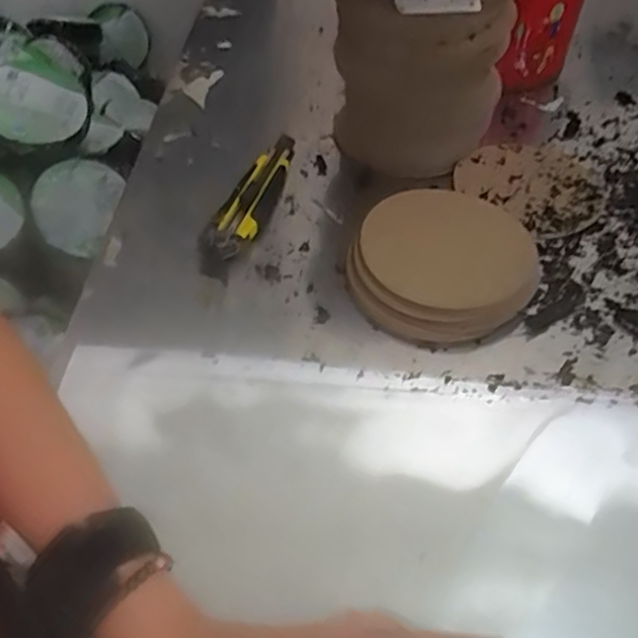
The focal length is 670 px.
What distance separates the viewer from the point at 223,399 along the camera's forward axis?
1.569 feet

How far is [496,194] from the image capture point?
61.9 cm

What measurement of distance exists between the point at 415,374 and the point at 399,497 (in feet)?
0.290

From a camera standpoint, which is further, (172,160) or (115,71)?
(115,71)

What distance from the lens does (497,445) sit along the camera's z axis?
478 mm

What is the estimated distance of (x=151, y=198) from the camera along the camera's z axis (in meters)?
0.600

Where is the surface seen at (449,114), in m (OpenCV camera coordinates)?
(0.110, -0.173, 0.570)

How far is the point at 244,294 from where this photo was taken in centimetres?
54.1

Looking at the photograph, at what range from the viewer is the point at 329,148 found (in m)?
0.660

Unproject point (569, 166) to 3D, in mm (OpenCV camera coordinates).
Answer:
(243, -148, 652)

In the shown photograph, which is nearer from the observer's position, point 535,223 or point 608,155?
point 535,223

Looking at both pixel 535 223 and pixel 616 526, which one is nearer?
pixel 616 526

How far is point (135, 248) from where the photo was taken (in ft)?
1.849

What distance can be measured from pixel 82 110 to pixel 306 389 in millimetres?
730

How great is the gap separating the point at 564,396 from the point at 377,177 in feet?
0.904

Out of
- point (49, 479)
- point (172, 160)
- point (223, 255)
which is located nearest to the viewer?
point (49, 479)

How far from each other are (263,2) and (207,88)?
24.4 cm

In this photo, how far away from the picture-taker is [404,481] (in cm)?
47.3

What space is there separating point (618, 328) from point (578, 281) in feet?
0.177

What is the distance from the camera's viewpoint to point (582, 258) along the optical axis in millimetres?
569

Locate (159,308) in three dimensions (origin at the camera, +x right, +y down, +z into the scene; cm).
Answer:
(-12.6, -0.8, 52.4)

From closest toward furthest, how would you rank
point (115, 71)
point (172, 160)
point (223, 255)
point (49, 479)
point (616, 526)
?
point (49, 479) < point (616, 526) < point (223, 255) < point (172, 160) < point (115, 71)

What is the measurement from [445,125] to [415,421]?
26.5 cm
